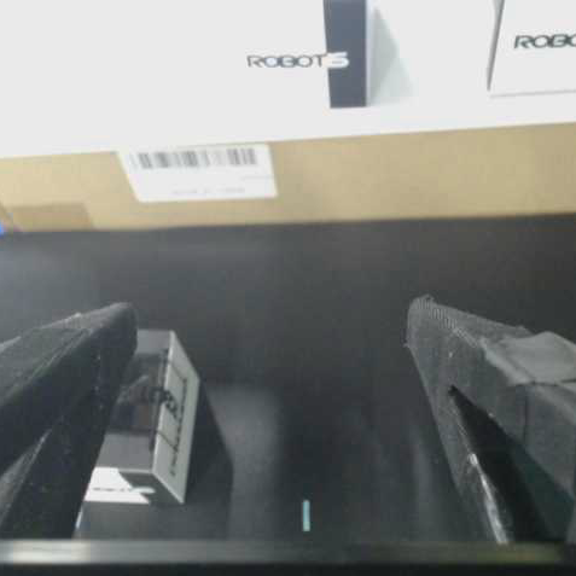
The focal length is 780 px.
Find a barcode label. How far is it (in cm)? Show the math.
Position in the image: (198, 170)
Opposite edges: (126, 176), (271, 170)
Apparent size = sqrt((271 - 126)^2 + (176 - 170)^2) = 145 px
Real size: about 6.8 cm
Distance from the camera = focal length * real size / apparent size = 780 * 6.8 / 145 = 36.6 cm
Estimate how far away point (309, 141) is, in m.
0.345
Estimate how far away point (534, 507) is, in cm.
11.9
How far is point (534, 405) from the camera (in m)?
0.112
